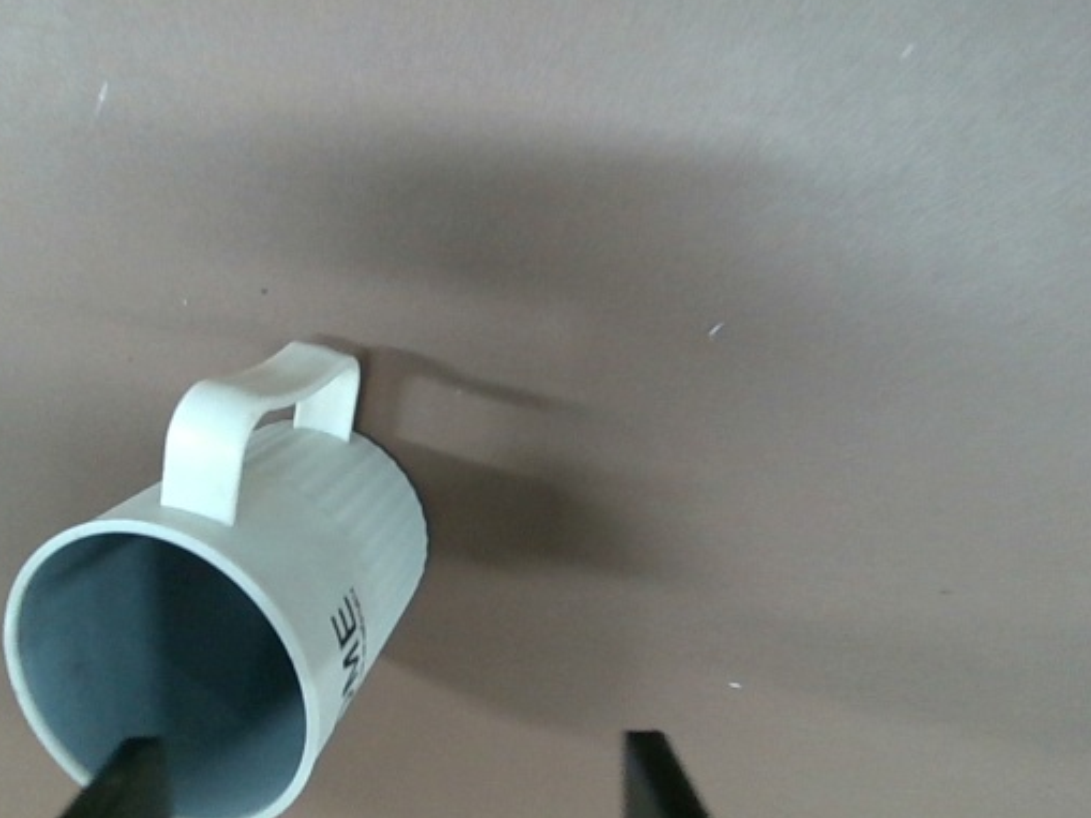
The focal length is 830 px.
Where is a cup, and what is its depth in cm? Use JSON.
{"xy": [241, 540], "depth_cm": 18.5}
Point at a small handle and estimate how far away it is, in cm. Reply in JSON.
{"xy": [311, 380], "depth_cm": 22.6}
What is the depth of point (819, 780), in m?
0.255
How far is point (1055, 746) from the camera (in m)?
0.232
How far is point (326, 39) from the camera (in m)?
0.229
